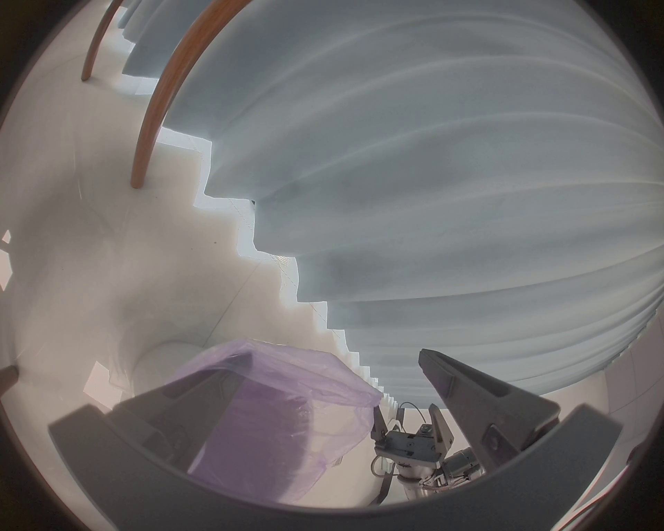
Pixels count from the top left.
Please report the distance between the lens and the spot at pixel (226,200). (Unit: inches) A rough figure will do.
16 inches
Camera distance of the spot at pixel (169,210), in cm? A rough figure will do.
28 centimeters
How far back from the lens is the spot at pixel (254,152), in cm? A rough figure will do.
25 centimeters
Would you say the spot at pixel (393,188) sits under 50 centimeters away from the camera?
yes
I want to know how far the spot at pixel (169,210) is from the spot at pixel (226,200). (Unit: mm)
151 millimeters
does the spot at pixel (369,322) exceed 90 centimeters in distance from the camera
no
